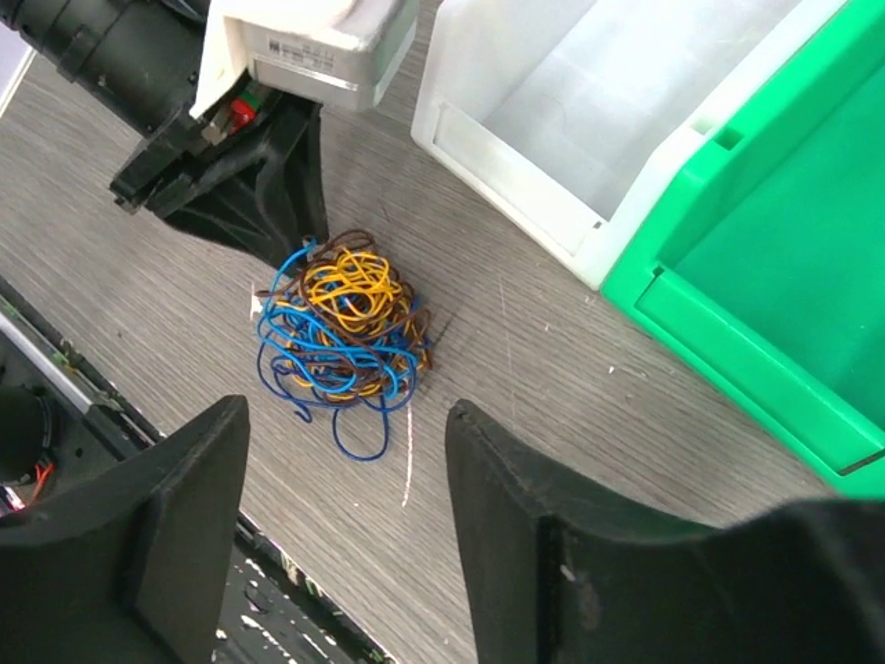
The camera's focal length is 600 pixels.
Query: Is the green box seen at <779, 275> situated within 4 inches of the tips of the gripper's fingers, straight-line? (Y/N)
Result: N
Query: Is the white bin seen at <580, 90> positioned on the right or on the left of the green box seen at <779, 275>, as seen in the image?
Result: left
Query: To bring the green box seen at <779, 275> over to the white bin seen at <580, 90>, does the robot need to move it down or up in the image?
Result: up
